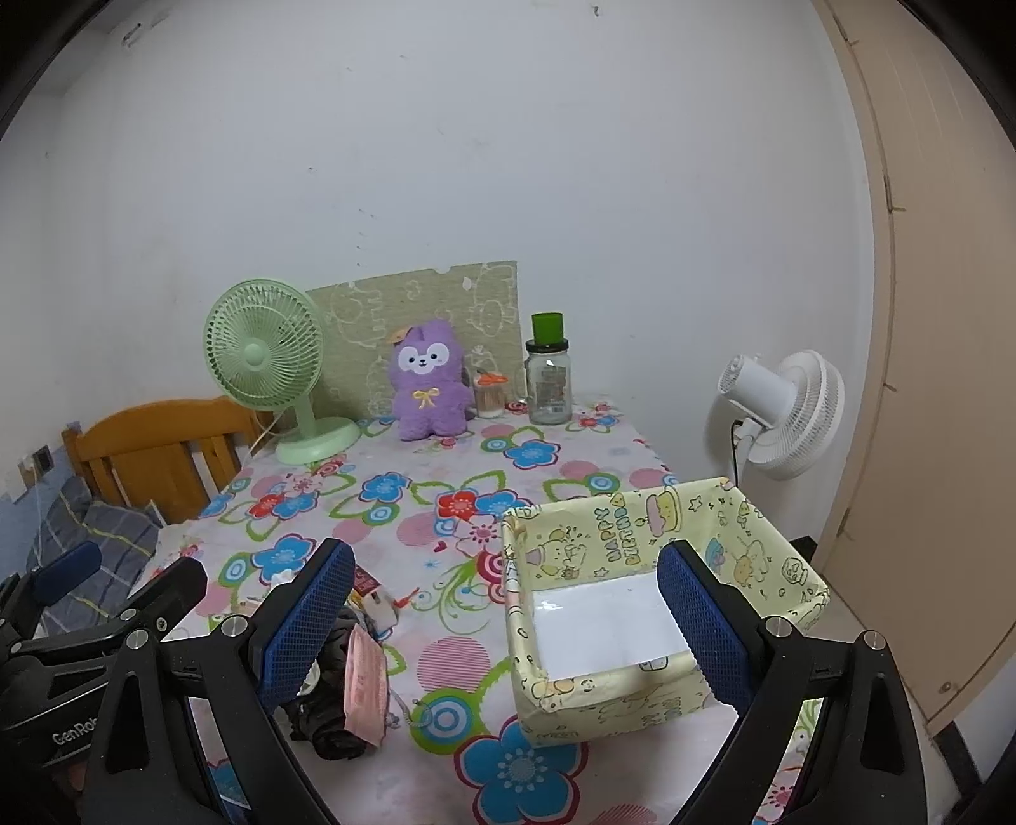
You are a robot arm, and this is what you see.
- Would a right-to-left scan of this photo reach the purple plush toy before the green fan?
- Yes
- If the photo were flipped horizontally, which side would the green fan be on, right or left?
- Right
